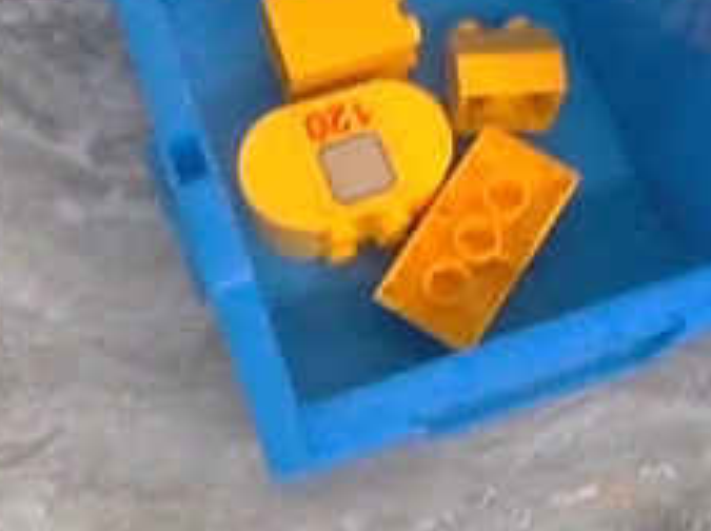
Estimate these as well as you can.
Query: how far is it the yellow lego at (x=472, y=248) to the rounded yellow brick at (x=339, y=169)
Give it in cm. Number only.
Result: 4.6
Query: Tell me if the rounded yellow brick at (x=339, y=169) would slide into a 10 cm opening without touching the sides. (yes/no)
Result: Yes.
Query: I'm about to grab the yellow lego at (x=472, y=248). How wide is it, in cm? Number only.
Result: 3.3
